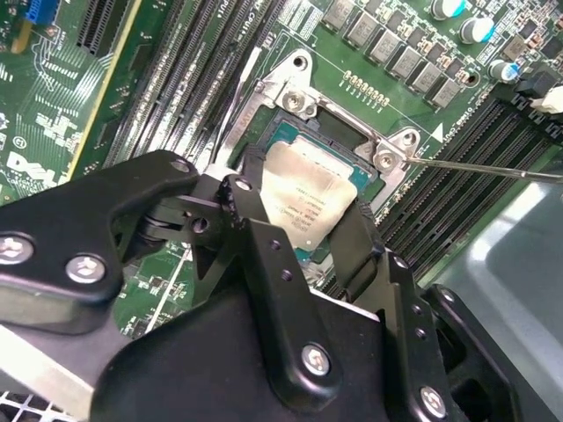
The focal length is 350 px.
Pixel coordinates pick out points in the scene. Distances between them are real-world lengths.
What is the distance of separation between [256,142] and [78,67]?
0.075 m

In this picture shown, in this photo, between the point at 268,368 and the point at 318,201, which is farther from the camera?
the point at 318,201

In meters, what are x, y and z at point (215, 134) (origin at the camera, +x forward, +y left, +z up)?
(0.146, 0.027, 0.031)

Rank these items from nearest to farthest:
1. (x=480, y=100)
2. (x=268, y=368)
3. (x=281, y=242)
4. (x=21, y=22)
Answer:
(x=268, y=368)
(x=281, y=242)
(x=21, y=22)
(x=480, y=100)

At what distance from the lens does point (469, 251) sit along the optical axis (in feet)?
0.577

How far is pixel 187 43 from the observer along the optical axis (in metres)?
0.130

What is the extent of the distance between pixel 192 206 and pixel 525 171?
148 millimetres

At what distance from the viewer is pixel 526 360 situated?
0.130 meters

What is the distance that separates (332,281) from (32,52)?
6.47 inches

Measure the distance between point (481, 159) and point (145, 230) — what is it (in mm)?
142

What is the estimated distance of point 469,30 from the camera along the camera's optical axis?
0.126 meters

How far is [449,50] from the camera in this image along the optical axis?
135 millimetres

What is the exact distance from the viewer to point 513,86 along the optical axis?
0.134 meters

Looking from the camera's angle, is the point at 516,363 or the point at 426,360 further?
the point at 516,363

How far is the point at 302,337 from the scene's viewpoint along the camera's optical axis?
0.221 feet

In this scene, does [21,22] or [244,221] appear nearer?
[244,221]

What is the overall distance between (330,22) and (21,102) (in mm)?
126

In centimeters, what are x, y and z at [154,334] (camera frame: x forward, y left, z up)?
(6.4, 2.3, -2.3)

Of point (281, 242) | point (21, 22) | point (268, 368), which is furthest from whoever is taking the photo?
point (21, 22)

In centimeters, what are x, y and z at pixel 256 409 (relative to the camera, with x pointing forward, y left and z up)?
(5.9, 0.4, -3.5)

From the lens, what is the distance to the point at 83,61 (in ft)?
0.436

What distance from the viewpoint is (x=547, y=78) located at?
0.125 meters

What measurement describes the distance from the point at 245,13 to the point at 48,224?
10.0 cm
